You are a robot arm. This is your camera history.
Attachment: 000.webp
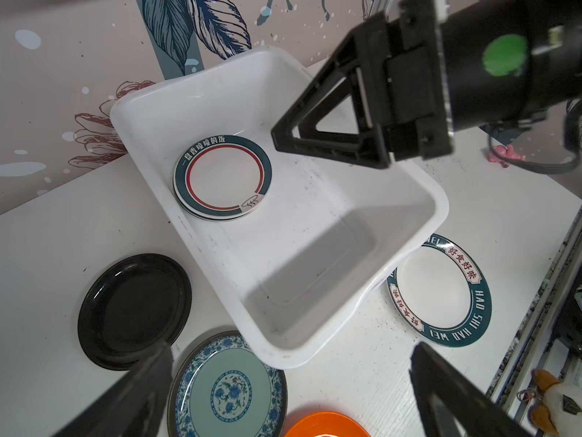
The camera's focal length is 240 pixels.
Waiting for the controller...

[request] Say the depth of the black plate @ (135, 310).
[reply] 368 mm
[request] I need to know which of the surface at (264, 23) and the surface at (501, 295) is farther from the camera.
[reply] the surface at (264, 23)
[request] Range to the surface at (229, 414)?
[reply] 328 mm
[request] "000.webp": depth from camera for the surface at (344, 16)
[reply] 682 mm
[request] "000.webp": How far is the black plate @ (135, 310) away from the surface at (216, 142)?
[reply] 308 mm
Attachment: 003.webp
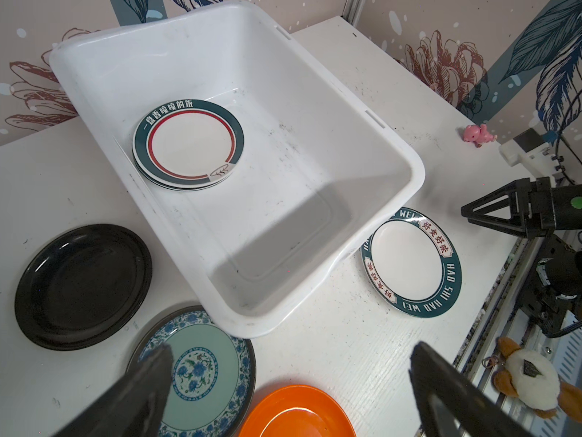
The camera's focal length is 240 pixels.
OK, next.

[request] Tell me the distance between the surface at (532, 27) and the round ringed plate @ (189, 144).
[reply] 738 mm
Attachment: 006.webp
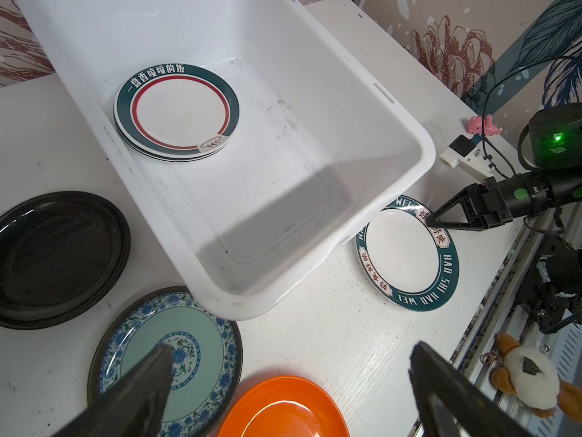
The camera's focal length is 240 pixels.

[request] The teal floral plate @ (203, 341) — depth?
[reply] 292 mm
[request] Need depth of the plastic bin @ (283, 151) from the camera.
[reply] 426 mm
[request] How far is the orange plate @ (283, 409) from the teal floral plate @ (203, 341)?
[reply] 117 mm
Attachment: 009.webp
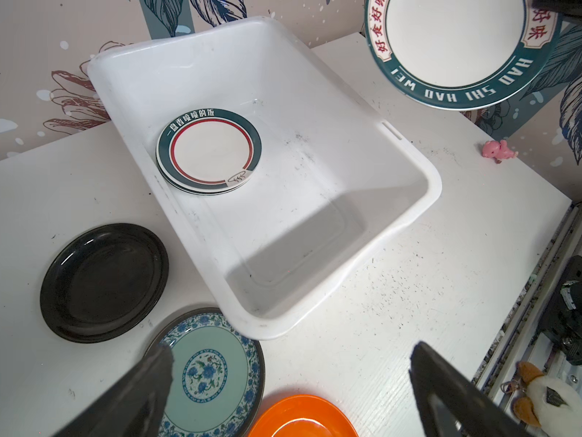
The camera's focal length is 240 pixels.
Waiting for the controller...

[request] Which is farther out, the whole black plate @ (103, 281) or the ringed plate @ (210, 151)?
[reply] the ringed plate
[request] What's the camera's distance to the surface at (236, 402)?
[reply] 306 mm
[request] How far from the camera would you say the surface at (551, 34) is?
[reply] 226 mm
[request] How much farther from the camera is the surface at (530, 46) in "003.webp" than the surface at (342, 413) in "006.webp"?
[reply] 226 mm
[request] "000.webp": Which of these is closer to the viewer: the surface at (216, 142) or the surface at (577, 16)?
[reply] the surface at (577, 16)
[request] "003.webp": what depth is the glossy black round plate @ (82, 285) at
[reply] 325 mm
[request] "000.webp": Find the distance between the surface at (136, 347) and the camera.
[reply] 345 mm
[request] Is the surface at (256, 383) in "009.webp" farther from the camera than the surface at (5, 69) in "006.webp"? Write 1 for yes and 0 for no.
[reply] 0
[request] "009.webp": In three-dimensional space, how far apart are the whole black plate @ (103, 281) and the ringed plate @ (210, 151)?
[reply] 250 mm
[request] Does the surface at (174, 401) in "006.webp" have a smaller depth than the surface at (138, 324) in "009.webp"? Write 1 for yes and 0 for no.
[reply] 1
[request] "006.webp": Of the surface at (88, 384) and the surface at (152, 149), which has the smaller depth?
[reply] the surface at (88, 384)
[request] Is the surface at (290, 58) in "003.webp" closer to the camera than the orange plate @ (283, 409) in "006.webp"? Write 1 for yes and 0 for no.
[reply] 0
